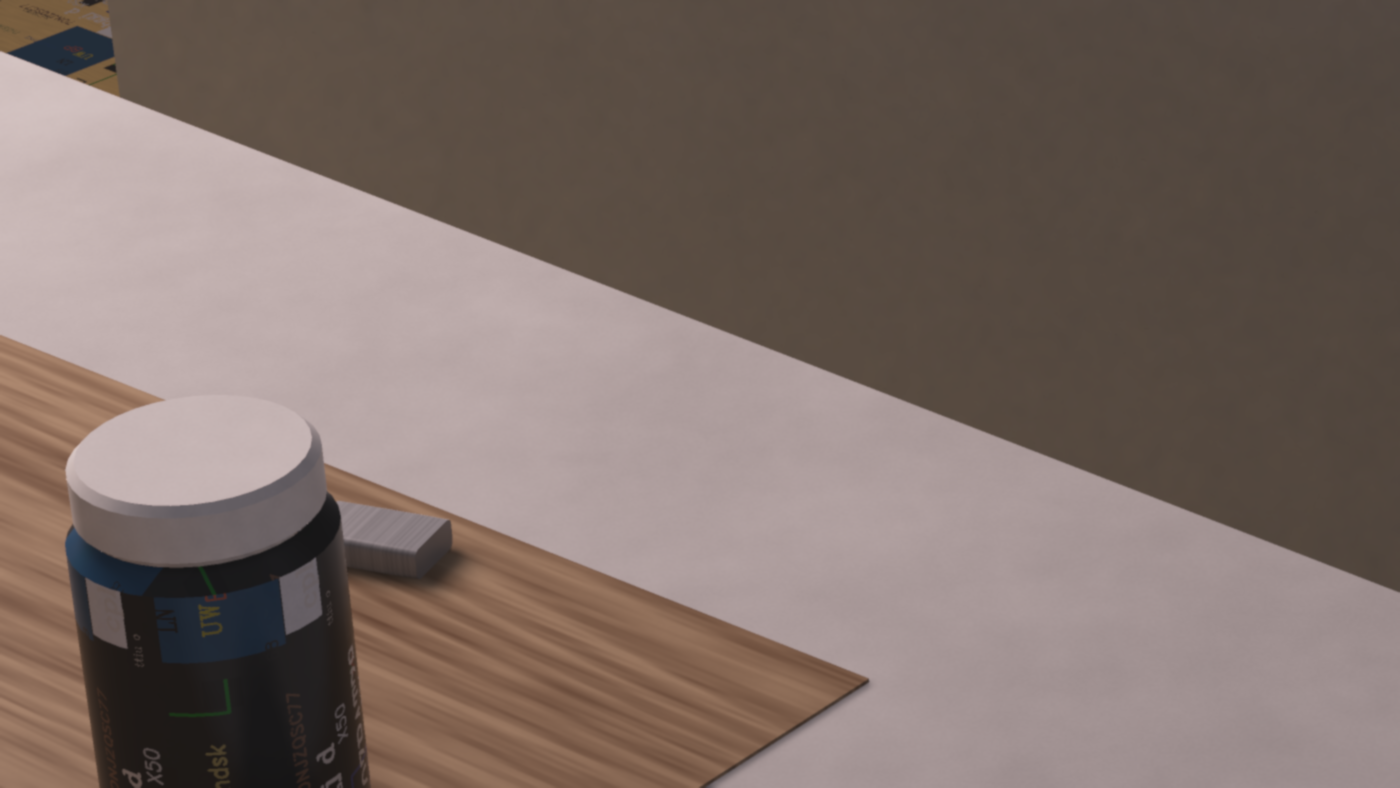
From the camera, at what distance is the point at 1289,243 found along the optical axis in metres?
1.376

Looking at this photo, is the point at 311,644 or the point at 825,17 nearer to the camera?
the point at 311,644

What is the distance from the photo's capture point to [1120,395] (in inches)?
57.34

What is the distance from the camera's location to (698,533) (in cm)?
111.6

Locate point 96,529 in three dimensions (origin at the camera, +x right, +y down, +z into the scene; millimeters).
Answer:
(-129, 29, 946)

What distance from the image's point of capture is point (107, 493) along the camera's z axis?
94.3 centimetres

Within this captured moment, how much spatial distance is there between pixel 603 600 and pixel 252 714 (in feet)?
0.492

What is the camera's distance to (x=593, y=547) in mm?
1113

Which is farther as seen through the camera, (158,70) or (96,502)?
(158,70)

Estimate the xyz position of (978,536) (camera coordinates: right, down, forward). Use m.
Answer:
(0.070, 0.036, 1.106)

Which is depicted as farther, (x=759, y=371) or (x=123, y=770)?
(x=759, y=371)

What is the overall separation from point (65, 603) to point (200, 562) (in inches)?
6.69

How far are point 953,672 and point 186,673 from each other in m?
0.196

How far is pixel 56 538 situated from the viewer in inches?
44.58

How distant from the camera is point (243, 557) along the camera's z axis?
0.945 meters

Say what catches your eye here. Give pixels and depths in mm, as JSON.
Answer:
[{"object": "plug", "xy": [393, 540], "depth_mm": 1103}]

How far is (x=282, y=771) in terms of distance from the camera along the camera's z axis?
38.01 inches

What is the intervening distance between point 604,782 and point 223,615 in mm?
112
